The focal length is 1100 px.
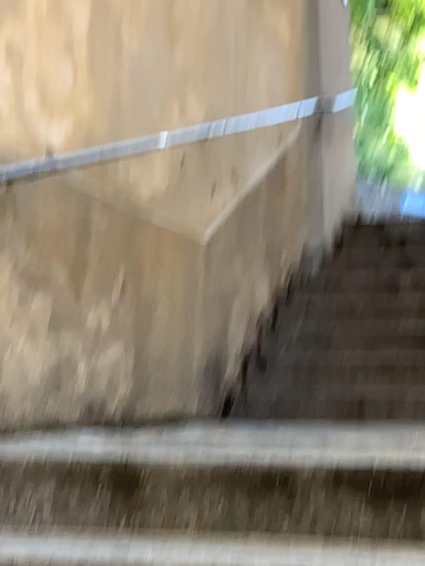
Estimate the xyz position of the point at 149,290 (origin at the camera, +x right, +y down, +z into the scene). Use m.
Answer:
(-0.23, 0.03, 4.00)

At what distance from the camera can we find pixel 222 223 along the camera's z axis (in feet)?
16.0

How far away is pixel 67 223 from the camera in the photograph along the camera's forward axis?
3.32 metres

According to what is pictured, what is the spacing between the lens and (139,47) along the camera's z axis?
3.98m

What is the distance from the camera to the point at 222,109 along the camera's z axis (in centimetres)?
494

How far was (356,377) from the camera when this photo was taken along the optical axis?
487 cm

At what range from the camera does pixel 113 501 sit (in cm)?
209

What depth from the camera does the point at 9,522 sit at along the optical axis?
2112 mm

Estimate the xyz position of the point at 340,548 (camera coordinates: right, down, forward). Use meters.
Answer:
(0.21, 0.43, 1.78)

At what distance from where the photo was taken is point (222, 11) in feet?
16.6

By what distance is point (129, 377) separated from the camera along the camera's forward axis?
3.74 meters
